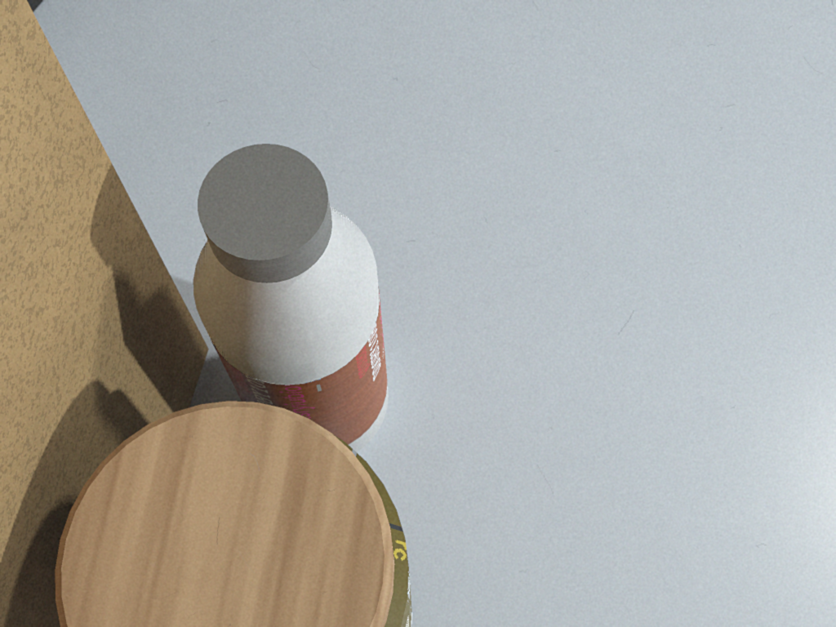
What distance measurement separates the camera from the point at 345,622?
250 mm

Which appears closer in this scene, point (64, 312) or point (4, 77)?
point (4, 77)

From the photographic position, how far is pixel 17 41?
0.711 feet

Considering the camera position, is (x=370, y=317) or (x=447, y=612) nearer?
(x=370, y=317)

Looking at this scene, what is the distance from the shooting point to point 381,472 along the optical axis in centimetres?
38.5

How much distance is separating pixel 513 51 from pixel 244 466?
9.70 inches

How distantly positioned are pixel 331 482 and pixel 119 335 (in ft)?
0.278

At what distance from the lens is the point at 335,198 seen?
0.424m

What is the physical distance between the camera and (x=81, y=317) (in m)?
0.279

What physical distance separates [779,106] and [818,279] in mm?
74

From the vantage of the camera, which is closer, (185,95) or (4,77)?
(4,77)

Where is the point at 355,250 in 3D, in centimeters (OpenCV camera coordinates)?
(-1.6, -1.6, 28.8)

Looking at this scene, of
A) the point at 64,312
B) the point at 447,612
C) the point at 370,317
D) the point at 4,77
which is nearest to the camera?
the point at 4,77

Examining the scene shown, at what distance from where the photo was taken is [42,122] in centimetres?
23.5

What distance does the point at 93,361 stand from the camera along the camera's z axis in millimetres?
294

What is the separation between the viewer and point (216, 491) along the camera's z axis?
26.1cm

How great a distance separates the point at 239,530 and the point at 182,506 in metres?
0.015

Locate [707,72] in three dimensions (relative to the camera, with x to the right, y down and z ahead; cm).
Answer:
(11.5, -9.6, 44.4)

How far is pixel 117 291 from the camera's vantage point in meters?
0.299

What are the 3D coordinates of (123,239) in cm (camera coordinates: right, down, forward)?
(-7.8, -2.0, 29.6)

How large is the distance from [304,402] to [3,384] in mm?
96

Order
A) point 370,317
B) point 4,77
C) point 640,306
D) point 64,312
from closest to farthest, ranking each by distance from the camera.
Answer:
point 4,77 → point 64,312 → point 370,317 → point 640,306

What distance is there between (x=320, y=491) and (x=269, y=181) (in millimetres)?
73
